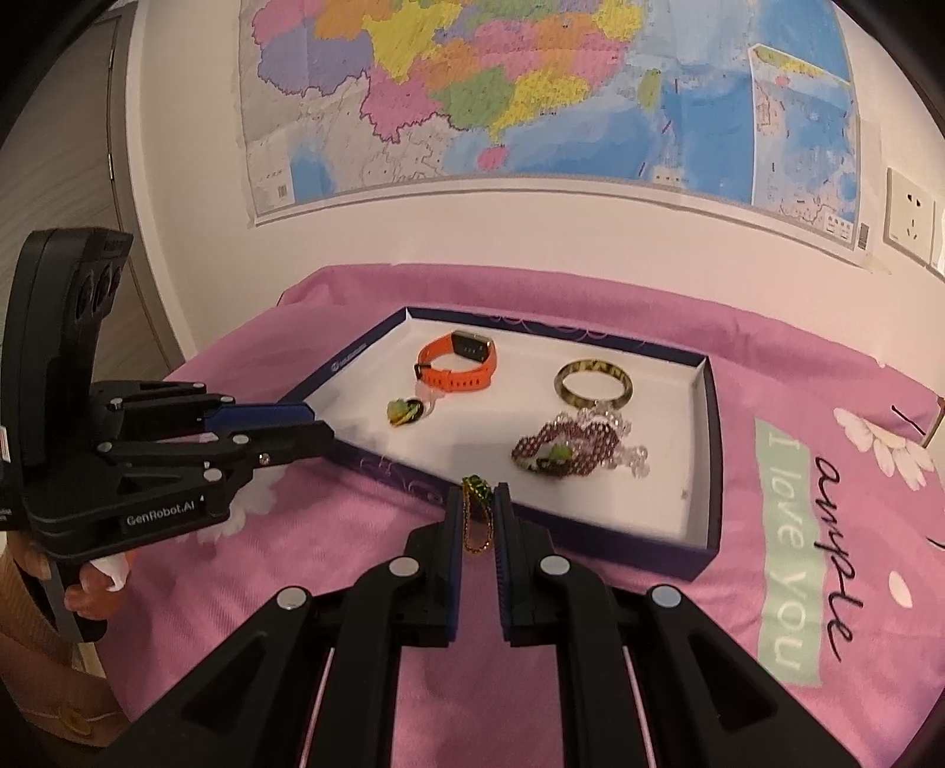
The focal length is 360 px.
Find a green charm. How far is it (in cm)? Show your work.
Location: (401, 412)
Edges: (387, 415), (424, 406)
Apparent size = √((424 - 387)² + (415 - 406)²) = 38 px
True size ≈ 2.8 cm
Distance = focal length × true size / apparent size = 360 × 2.8 / 38 = 26.5 cm
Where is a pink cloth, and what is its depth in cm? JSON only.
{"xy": [477, 702], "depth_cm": 11.8}
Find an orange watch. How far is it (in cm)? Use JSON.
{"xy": [473, 348], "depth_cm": 31.3}
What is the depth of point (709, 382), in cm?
23.3
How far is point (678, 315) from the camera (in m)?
0.323
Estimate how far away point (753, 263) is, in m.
0.266
